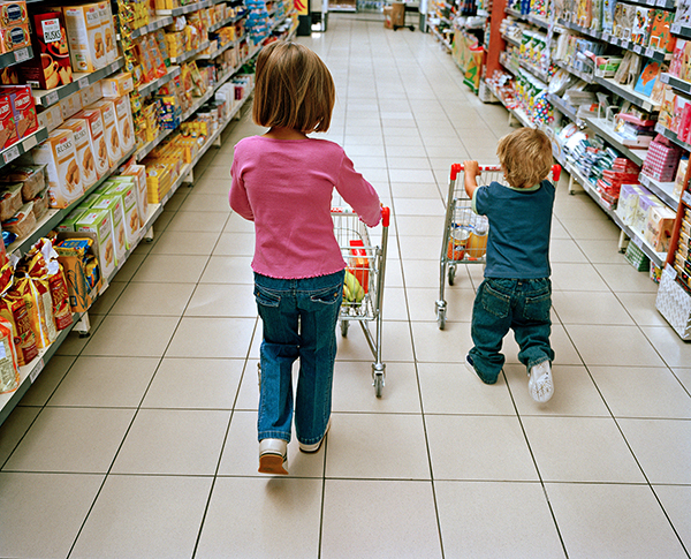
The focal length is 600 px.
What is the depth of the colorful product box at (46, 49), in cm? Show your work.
Opposite edges: (46, 12), (45, 88)
Physical span: about 37.3 cm
Span in pixels = sqrt((46 - 45)^2 + (88 - 12)^2) = 76 px
Depth = focal length * physical span / span in pixels = 600 * 37.3 / 76 = 294.5 cm
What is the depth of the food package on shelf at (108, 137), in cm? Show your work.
Opposite edges: (96, 101), (117, 163)
Physical span: about 39.2 cm
Span in pixels = sqrt((117 - 96)^2 + (163 - 101)^2) = 65 px
Depth = focal length * physical span / span in pixels = 600 * 39.2 / 65 = 361.8 cm
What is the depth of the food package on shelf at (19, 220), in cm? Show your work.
Opposite edges: (4, 229), (33, 204)
Physical span: about 17.4 cm
Span in pixels = sqrt((33 - 4)^2 + (229 - 204)^2) = 38 px
Depth = focal length * physical span / span in pixels = 600 * 17.4 / 38 = 274.7 cm
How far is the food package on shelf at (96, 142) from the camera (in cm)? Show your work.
Opposite edges: (84, 109), (106, 171)
Physical span: about 37.5 cm
Span in pixels = sqrt((106 - 84)^2 + (171 - 109)^2) = 66 px
Depth = focal length * physical span / span in pixels = 600 * 37.5 / 66 = 340.9 cm
